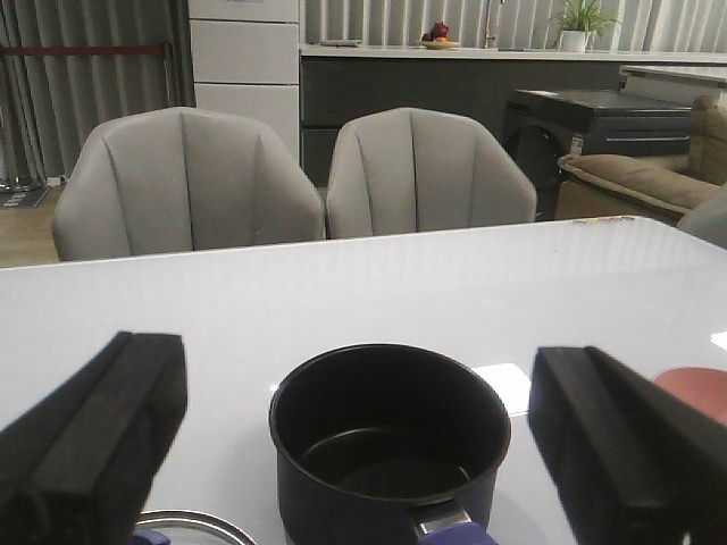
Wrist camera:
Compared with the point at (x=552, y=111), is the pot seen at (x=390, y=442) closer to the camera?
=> yes
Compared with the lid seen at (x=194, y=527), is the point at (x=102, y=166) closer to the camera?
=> no
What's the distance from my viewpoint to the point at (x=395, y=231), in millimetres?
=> 1278 millimetres
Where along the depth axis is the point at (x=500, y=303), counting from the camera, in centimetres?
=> 75.2 centimetres
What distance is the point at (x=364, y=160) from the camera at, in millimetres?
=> 1221 millimetres
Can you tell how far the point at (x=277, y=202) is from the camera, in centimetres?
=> 112.5 centimetres
